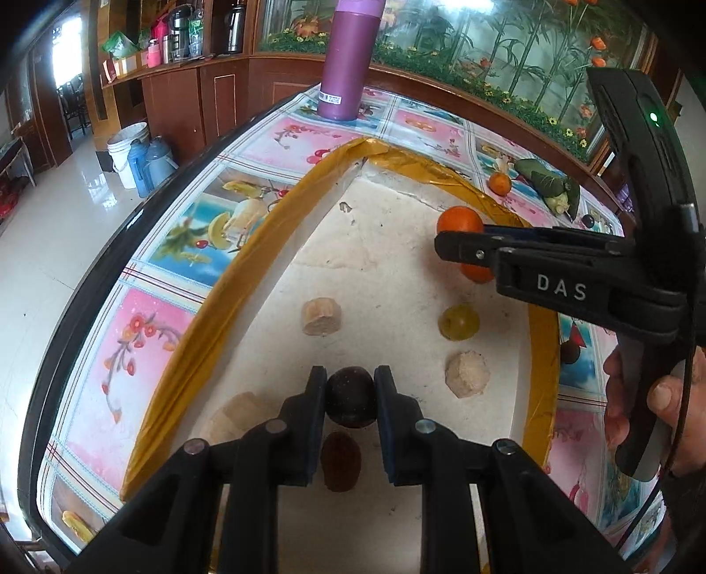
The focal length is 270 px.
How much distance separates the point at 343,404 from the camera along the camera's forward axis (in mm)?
105

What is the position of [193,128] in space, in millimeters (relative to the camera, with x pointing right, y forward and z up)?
(-784, 989, 886)

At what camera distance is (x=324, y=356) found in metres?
0.15

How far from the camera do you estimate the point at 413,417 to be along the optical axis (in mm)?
83

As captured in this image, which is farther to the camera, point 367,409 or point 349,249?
point 349,249

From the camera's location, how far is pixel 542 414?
12.3cm

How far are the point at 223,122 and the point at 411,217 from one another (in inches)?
53.08

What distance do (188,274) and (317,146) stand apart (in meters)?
0.21

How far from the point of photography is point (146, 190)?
1.12m

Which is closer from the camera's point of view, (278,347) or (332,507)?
(332,507)

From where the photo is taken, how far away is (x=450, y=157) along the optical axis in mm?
326

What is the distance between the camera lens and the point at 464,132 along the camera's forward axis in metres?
0.38

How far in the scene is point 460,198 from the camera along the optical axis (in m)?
0.22

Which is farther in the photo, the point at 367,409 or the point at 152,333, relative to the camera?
the point at 152,333

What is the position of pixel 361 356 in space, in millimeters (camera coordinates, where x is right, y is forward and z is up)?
(7, 154, -30)

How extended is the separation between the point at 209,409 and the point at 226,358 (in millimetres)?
30

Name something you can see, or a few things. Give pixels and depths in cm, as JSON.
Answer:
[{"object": "dark brown round fruit", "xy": [351, 398], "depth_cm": 10.5}, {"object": "yellow-green fruit", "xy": [459, 322], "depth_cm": 15.8}, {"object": "white foam tray", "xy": [384, 211], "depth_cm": 21.8}]

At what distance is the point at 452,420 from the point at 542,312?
10.5 cm
